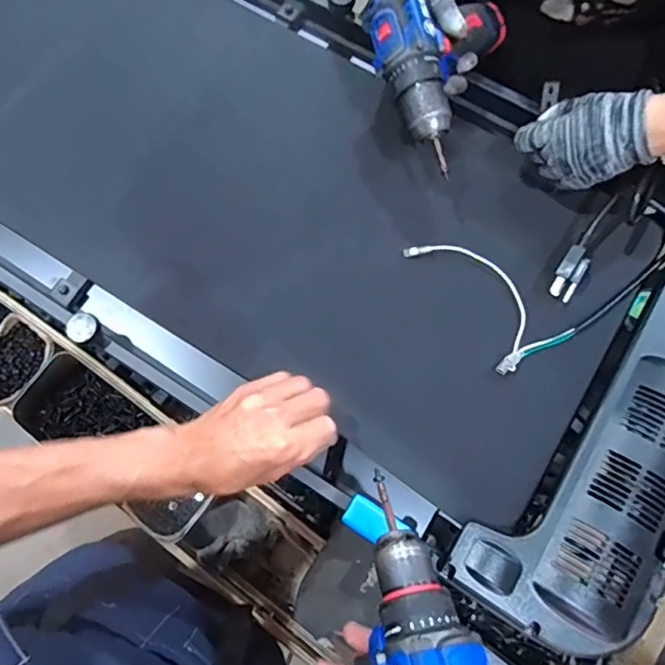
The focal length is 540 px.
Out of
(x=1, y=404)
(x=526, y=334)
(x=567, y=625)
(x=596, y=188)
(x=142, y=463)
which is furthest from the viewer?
(x=1, y=404)

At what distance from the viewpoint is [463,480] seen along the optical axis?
1.746 ft

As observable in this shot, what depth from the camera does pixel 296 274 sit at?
577mm

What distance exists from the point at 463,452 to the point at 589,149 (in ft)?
1.014

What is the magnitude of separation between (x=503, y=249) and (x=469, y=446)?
0.680ft

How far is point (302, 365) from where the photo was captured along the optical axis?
580mm

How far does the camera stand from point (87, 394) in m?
0.787

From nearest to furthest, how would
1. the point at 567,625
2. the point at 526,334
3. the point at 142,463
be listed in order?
the point at 142,463 < the point at 567,625 < the point at 526,334

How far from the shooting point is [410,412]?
0.561m

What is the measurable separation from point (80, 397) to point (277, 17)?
23.39 inches

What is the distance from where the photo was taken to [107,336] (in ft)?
1.738

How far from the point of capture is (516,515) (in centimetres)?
51.8

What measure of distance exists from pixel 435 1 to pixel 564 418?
0.420 meters

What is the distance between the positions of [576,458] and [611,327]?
0.483 feet

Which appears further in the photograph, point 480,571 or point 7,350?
point 7,350

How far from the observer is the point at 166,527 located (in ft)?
2.373

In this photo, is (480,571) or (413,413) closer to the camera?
(480,571)

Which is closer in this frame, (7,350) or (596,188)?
(596,188)

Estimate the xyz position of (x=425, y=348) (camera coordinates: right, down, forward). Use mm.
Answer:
(93, 17, 571)

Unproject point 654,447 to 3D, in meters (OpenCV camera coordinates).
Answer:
(0.281, 0.103, 0.504)

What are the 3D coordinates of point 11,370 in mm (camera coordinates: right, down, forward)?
(-496, 59, 790)

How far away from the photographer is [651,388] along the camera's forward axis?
522mm

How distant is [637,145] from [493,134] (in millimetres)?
156
